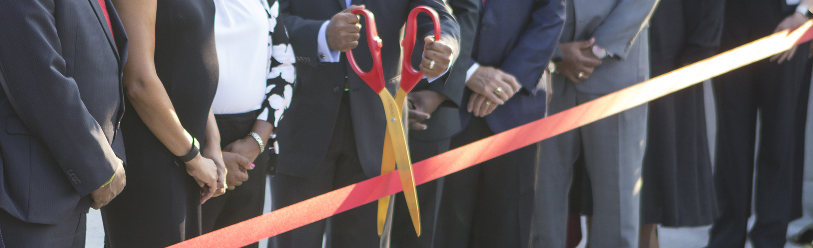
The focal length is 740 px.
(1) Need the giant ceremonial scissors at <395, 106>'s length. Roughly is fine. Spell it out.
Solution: two feet
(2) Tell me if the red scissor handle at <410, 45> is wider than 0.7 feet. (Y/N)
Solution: N
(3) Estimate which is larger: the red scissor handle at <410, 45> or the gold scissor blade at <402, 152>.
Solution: the gold scissor blade
